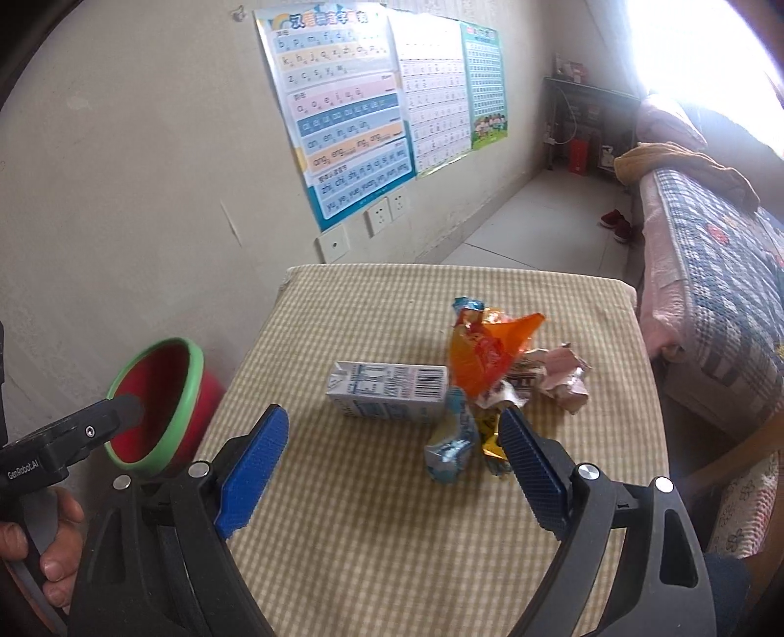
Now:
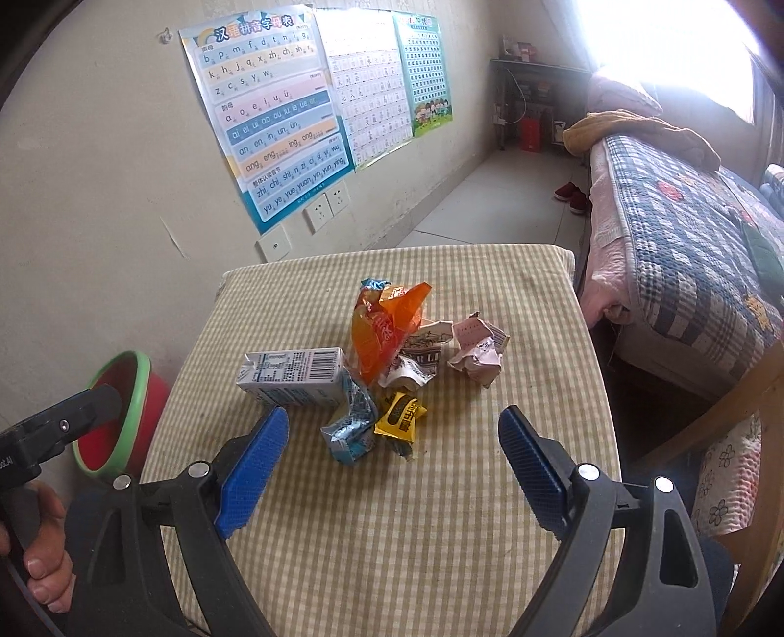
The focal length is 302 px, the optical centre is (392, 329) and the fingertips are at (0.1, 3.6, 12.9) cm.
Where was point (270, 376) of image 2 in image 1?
[368, 389]
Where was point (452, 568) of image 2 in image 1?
[531, 580]
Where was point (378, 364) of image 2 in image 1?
[479, 385]
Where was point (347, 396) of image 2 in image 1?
[456, 416]
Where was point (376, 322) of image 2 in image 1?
[480, 344]
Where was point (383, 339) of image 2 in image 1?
[487, 362]
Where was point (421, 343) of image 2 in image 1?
[515, 367]
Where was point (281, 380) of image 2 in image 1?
[382, 395]
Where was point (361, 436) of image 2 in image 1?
[460, 455]
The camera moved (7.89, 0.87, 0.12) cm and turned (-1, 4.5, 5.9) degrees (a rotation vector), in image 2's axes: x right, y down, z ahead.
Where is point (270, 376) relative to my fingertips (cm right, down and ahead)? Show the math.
Same point in image 1: (368, 389)
Lens distortion: too large to triangulate
Depth ~ 26.7 cm
Right of the camera ~ -11.6 cm
Down from the camera ~ 4.4 cm
Offset = (right, down, depth) - fingertips = (-11.6, 4.4, 26.7) - (0.1, 3.6, 12.9) = (-11.7, 0.8, 13.8) cm
Between the fingers? no
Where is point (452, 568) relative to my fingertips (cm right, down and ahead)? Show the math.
Same point in image 1: (531, 580)
Lens distortion: too large to triangulate
Depth ~ 18.1 cm
Right of the camera ~ 4.7 cm
Down from the camera ~ 19.0 cm
Offset = (right, down, depth) - fingertips = (4.7, 19.0, 18.1) - (0.1, 3.6, 12.9) = (4.6, 15.4, 5.2) cm
Between the fingers? no
